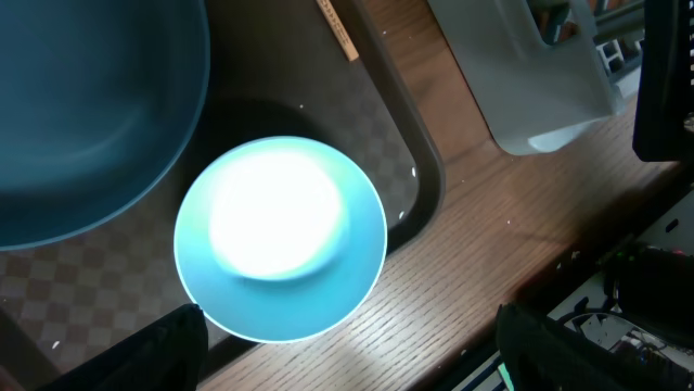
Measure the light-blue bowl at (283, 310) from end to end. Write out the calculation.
Actual size ≈ 12.0 cm
Edge pixels: (175, 240), (386, 240)
Apparent size = 386 − 175 = 211 px
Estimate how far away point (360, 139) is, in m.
0.252
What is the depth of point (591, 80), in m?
0.186
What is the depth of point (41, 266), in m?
0.210
